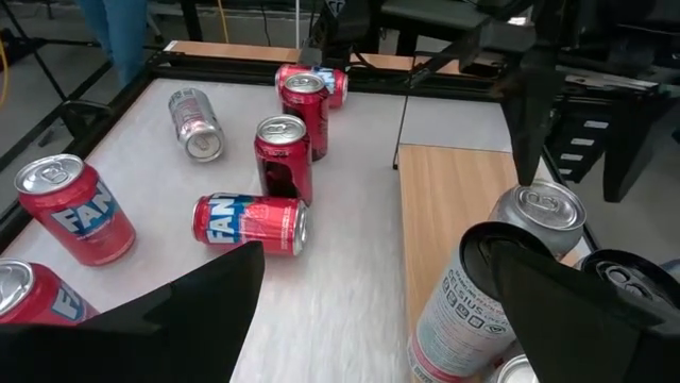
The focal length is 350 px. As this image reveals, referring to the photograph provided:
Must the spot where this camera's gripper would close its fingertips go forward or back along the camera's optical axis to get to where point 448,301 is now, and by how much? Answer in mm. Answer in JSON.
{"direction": "forward", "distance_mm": 92}

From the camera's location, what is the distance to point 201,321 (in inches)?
2.73

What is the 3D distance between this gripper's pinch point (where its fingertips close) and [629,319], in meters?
0.06

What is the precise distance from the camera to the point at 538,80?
0.741 feet

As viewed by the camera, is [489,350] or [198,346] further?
[489,350]

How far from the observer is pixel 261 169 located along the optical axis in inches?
15.73

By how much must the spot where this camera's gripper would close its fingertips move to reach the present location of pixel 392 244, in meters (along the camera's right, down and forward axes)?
(0.052, 0.043, 0.325)

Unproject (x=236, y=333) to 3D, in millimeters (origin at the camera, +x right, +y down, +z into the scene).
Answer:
(-27, 35, 86)

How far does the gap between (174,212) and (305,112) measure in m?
0.22

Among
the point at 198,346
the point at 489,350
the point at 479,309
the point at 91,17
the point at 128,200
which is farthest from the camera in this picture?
the point at 91,17

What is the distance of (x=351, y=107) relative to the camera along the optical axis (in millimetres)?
639

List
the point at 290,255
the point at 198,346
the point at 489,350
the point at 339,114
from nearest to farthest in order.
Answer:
the point at 198,346 < the point at 489,350 < the point at 290,255 < the point at 339,114

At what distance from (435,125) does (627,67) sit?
399 mm

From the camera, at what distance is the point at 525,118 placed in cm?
23.7

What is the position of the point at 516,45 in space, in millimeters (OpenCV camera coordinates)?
(110, -95, 216)

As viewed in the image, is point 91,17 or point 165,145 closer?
point 165,145

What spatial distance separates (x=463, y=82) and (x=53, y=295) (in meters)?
0.72

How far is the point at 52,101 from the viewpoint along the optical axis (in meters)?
1.98

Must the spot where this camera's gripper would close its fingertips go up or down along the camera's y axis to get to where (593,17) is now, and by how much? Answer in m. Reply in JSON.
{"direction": "up", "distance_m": 0.134}

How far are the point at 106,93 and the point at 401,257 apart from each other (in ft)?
7.75

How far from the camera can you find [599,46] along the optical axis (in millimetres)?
219

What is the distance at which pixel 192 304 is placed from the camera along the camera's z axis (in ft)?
0.22

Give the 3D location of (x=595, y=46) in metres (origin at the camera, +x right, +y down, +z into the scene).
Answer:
(0.164, -0.096, 0.220)

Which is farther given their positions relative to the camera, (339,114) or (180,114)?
(339,114)

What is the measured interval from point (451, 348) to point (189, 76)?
67.4 centimetres

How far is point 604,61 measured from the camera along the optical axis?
221 millimetres

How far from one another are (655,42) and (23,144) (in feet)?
7.72
